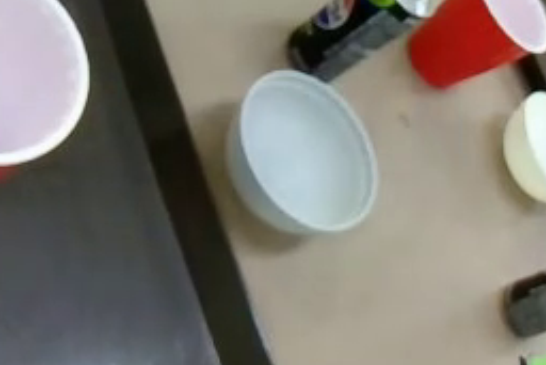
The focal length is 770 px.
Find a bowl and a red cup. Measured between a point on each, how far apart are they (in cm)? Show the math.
Bowl: pixel (301, 154), depth: about 54.8 cm
Red cup: pixel (491, 22), depth: about 63.9 cm
Difference in the image plane: about 19.5 cm
Depth difference = 63.9 - 54.8 = 9.1 cm
Distance = sqrt(difference in the image plane^2 + depth difference^2) = sqrt(19.5^2 + 9.1^2) = 21.5 cm
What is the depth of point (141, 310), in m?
0.42
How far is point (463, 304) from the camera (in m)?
0.60
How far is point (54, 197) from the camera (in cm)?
42.0
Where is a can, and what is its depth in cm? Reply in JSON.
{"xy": [387, 1], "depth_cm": 52.8}
